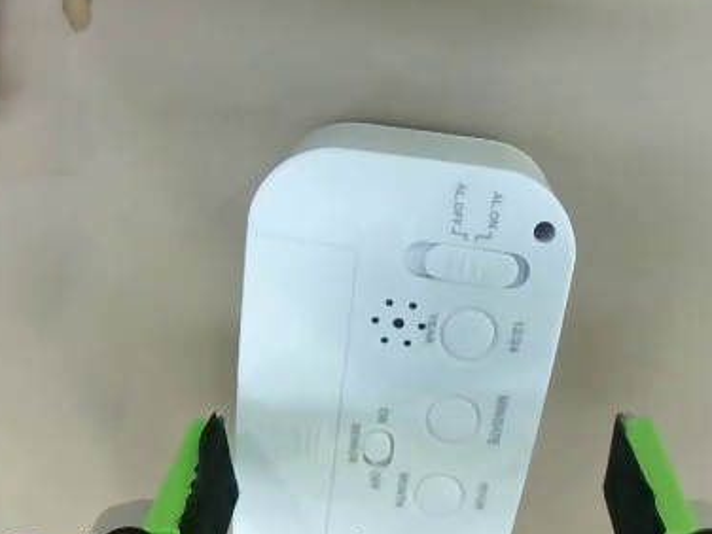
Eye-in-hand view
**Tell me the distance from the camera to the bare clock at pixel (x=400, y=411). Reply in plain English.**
15.1 centimetres or so.

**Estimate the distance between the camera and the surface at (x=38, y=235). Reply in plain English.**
20.0 centimetres from the camera.

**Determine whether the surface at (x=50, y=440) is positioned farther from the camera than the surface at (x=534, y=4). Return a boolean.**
True

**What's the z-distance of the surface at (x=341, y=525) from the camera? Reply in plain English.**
I'd say 16.1 centimetres.

